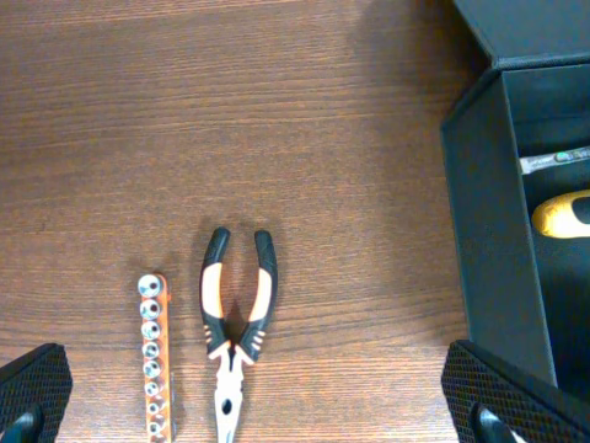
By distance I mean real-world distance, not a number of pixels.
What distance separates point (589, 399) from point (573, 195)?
12.4 centimetres

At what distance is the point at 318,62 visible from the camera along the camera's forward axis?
318 millimetres

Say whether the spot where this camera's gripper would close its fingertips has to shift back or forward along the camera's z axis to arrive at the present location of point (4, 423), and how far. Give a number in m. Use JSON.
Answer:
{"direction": "back", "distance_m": 0.028}

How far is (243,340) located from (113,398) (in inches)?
4.23

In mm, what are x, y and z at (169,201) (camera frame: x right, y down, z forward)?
(-97, -16, 300)

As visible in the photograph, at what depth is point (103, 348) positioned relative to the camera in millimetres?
281

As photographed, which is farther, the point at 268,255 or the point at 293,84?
the point at 293,84

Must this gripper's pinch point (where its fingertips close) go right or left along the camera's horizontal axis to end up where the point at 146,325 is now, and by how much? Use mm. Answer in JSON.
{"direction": "left", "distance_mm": 92}

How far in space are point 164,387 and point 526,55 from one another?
0.30 meters

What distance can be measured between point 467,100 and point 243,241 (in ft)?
0.58

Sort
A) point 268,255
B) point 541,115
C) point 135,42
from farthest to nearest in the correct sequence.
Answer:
1. point 135,42
2. point 541,115
3. point 268,255

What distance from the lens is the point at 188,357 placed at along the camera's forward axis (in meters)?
0.28

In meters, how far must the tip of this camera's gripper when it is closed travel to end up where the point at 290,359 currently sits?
0.20

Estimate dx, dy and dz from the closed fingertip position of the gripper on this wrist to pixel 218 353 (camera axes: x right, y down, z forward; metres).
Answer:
(-0.042, 0.055, 0.171)

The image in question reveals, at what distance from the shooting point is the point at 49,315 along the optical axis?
0.934 feet

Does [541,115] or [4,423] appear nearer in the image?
[4,423]

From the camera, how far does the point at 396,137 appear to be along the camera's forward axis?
30.8cm

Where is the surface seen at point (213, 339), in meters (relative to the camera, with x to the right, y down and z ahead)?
(-0.056, 0.080, 0.267)

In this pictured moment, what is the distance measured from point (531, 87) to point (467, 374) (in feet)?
0.74

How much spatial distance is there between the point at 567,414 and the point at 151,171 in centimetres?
29.2

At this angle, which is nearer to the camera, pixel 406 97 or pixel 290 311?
pixel 290 311

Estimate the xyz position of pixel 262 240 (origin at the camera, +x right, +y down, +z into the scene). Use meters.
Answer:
(-0.023, 0.013, 0.280)

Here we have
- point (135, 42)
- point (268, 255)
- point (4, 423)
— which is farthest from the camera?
point (135, 42)

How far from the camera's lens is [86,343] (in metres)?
0.28

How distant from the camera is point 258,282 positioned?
27.4 centimetres

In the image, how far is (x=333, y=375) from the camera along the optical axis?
28.0cm

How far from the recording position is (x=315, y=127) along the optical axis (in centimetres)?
31.0
